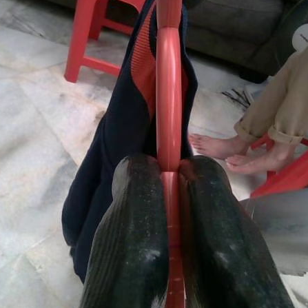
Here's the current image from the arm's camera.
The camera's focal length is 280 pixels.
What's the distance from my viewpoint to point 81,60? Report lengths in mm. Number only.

1073

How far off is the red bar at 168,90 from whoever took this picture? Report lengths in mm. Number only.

94

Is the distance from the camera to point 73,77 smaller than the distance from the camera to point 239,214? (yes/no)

No.

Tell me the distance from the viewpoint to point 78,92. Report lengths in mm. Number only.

1103

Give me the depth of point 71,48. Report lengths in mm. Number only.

1037

